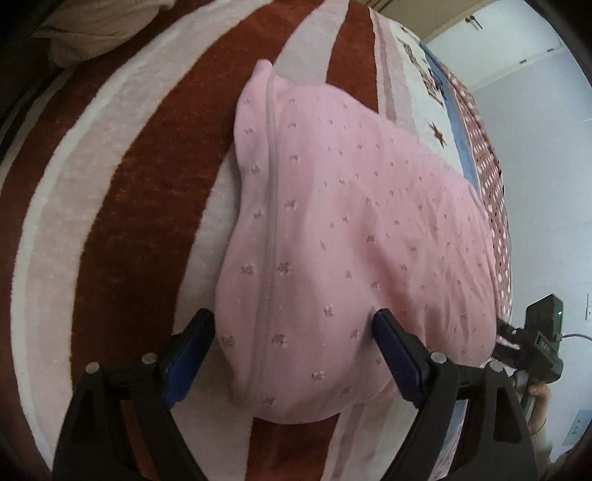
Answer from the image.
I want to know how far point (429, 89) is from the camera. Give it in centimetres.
The depth is 33.9 centimetres.
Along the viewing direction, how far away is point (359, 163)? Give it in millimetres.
It's roughly 159 millimetres from the lens.
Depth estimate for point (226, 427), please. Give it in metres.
Maybe 0.114 metres.
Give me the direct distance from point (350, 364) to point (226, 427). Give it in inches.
About 3.9 inches.
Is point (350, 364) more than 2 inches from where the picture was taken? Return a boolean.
True
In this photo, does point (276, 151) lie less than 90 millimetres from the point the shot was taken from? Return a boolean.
False
